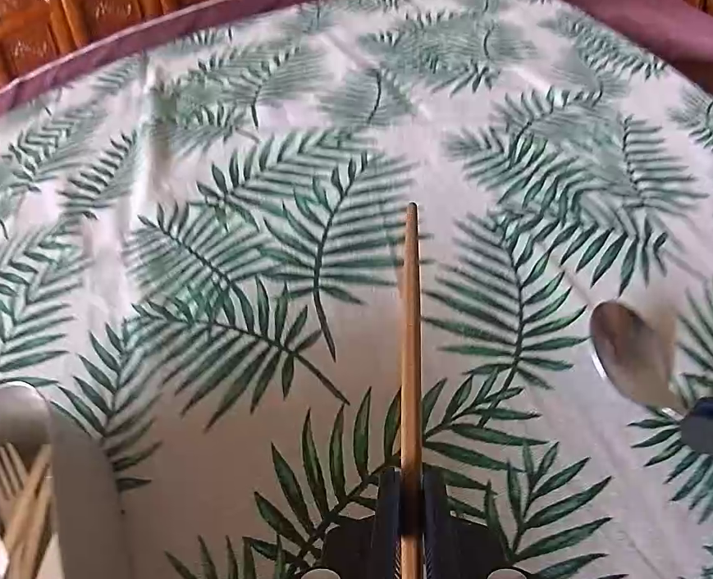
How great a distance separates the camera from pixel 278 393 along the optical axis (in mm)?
214

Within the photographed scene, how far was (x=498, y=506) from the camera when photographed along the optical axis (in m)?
0.173

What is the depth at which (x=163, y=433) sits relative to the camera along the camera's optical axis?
20.6 cm

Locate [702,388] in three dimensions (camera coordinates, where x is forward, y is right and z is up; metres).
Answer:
(0.194, 0.163, -0.042)

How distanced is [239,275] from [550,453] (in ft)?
0.577

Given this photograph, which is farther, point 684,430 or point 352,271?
point 352,271

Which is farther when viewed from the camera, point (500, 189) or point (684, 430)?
point (500, 189)

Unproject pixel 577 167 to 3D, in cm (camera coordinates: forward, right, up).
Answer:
(30.3, 14.2, 8.4)

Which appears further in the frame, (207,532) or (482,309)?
(482,309)

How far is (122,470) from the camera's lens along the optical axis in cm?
19.6

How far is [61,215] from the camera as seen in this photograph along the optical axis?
322mm

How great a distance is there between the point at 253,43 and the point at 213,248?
1.014ft

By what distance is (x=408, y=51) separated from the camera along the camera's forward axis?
16.94 inches

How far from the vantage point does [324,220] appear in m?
0.283

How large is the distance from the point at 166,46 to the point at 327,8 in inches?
7.45

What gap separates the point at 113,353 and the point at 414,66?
0.328 metres

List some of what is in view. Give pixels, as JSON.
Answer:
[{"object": "long brown wooden chopstick", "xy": [411, 334]}]

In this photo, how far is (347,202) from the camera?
29.1 cm
